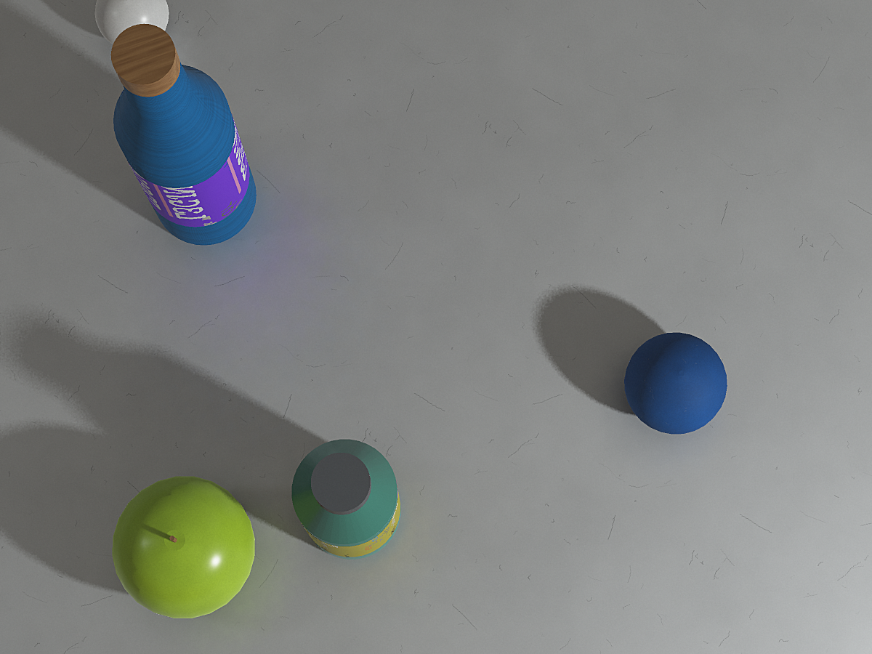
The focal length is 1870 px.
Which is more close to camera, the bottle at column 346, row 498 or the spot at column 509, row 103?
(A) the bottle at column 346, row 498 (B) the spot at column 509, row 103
A

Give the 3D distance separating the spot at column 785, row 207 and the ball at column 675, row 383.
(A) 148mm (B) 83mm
A

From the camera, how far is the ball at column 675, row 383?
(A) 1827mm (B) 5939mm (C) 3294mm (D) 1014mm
D

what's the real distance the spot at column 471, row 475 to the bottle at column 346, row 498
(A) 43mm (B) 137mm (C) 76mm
B

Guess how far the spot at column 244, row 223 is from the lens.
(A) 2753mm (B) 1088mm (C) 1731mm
B

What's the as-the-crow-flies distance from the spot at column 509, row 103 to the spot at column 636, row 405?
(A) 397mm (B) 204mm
B

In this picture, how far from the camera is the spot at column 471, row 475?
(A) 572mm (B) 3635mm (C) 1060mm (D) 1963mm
C

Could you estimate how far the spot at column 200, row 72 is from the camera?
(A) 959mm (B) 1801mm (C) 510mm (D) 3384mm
A

